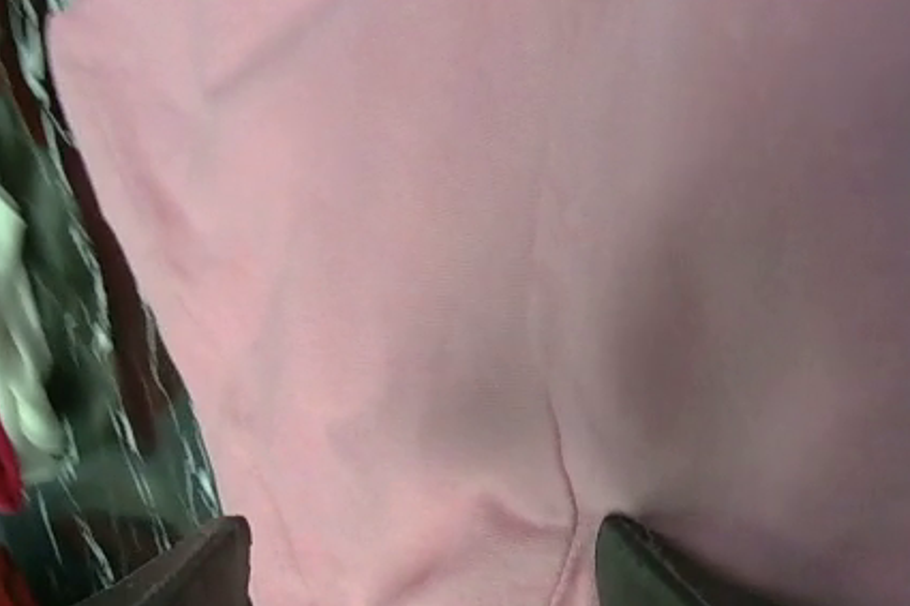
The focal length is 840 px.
Which way must you shift to be aligned with the pink cloth seen at (544, 215): left or right?

Right for the pink cloth seen at (544, 215).

How far ahead of your fingertips is the pink cloth seen at (544, 215), counting only the way the gripper faces?

That'd be 3.4 cm.

